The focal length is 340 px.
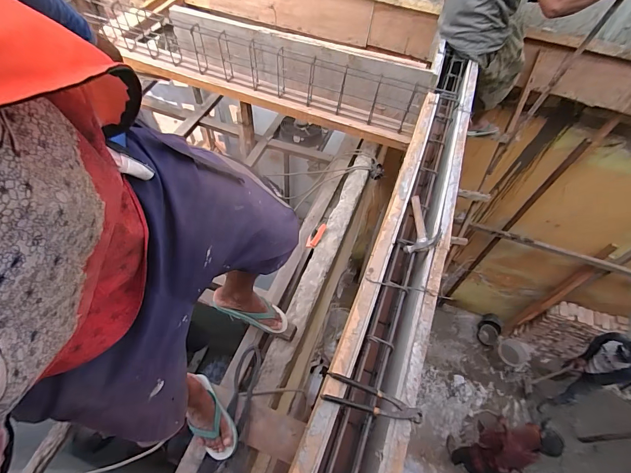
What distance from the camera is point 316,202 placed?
69.97 inches

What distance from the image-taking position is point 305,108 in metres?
1.77

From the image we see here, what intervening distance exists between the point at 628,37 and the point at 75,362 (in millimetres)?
2892

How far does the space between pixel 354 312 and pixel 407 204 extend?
430mm

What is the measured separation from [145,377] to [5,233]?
1.403ft

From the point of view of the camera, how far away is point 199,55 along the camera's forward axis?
181.6cm

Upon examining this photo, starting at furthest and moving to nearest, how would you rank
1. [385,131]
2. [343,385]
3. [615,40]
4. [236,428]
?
1. [615,40]
2. [385,131]
3. [236,428]
4. [343,385]

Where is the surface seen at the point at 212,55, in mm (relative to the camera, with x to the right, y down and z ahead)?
(-541, -947, 1782)

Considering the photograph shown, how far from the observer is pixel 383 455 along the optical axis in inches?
27.42

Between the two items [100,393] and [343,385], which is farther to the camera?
[343,385]

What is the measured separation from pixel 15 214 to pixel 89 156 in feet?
0.39

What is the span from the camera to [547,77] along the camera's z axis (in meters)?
2.03

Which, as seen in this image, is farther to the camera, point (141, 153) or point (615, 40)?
point (615, 40)

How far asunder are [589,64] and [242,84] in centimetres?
199.4

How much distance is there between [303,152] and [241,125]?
0.41 m

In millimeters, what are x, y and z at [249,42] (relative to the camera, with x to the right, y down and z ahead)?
(-320, -935, 1642)

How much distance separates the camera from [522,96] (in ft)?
6.91

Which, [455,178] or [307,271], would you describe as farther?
[307,271]

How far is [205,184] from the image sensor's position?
0.55 metres

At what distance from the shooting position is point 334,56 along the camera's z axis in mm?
1552

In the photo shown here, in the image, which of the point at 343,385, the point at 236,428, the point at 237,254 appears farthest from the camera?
the point at 236,428

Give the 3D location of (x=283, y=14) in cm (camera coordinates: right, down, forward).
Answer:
(-21.4, -146.4, 224.4)

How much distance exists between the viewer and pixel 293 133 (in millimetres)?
2186
